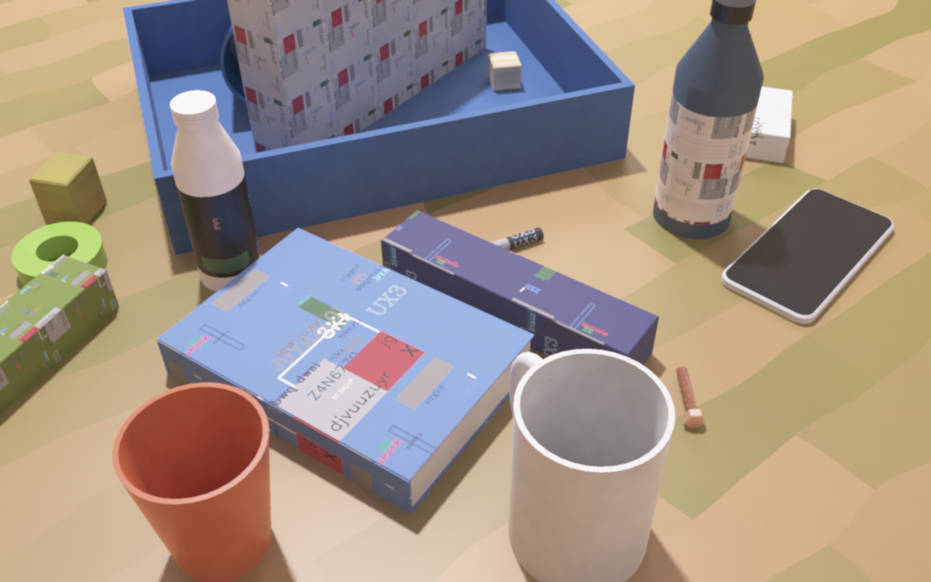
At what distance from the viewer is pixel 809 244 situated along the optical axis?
2.461 ft

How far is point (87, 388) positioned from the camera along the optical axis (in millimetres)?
652

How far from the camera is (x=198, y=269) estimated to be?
0.726 metres

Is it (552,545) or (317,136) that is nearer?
(552,545)

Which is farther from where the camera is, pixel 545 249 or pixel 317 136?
pixel 317 136

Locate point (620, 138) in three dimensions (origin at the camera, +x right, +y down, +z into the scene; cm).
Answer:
(13.7, -13.5, 83.6)

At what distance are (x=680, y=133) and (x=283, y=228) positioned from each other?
326 mm

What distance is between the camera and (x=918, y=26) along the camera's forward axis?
103.8 centimetres

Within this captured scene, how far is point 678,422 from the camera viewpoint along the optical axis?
627mm

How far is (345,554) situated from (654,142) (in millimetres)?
496

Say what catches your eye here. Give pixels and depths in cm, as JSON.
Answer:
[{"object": "bolt", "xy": [689, 400], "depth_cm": 62.9}, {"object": "mug", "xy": [587, 429], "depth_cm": 56.0}]

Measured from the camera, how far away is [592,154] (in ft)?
2.746

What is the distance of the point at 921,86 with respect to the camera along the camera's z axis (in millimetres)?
944

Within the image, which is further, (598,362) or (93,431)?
(93,431)

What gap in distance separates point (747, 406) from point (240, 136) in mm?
516

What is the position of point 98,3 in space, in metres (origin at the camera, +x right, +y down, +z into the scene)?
(-0.424, -0.332, 1.089)

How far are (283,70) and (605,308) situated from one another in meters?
0.330

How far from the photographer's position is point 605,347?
0.629 meters
